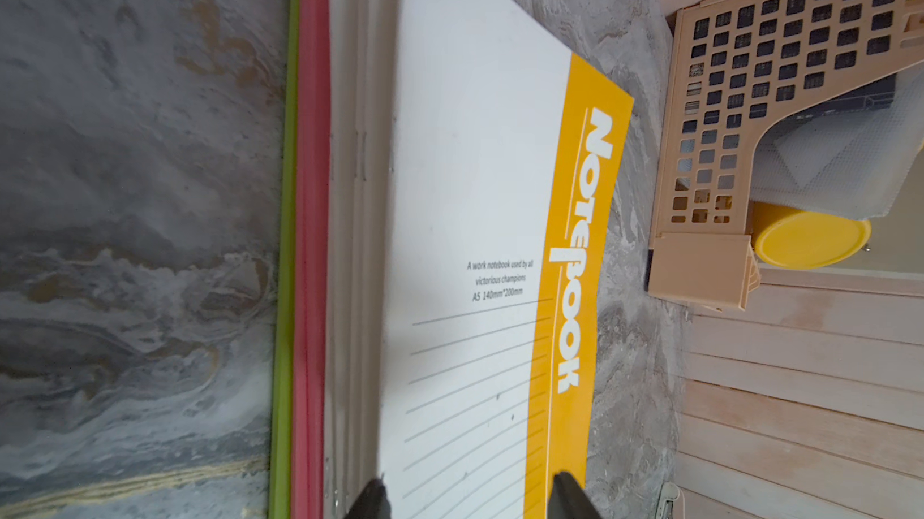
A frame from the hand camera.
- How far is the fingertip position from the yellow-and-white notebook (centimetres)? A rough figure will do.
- 9 cm.
